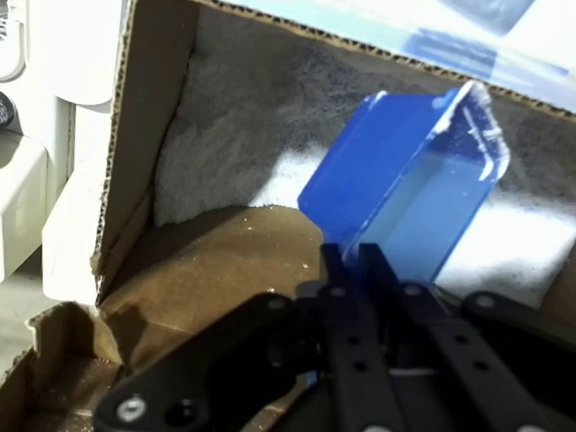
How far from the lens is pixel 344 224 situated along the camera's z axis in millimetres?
170

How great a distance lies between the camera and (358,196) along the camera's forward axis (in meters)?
0.172

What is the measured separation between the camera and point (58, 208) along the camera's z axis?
1.579 feet

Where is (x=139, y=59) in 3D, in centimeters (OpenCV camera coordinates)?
(-5.7, -6.0, 16.7)

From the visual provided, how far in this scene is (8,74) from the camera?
404 mm

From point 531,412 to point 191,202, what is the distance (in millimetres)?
249

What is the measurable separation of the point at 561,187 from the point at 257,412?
28.0 cm

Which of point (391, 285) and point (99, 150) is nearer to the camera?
point (391, 285)

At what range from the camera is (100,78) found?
39.1 cm

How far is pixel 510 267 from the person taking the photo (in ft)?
1.058

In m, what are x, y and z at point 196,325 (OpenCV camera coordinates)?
(-0.050, 0.060, 0.237)

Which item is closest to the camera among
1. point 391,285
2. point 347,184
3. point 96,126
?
point 391,285

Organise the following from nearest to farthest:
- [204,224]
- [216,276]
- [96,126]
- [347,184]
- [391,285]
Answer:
1. [391,285]
2. [347,184]
3. [216,276]
4. [204,224]
5. [96,126]

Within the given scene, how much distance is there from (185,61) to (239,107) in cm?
5.9

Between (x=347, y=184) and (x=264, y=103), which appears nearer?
(x=347, y=184)

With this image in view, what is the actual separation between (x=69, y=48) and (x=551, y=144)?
0.389 meters

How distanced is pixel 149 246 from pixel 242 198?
0.091 m

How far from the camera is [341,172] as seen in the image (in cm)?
19.0

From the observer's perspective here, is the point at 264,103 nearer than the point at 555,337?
No

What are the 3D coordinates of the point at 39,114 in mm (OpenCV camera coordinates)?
(-246, -100, 429)

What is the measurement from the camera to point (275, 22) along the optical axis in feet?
0.468

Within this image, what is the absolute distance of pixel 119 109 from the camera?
0.163 metres

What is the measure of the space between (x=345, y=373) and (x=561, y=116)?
0.126 metres
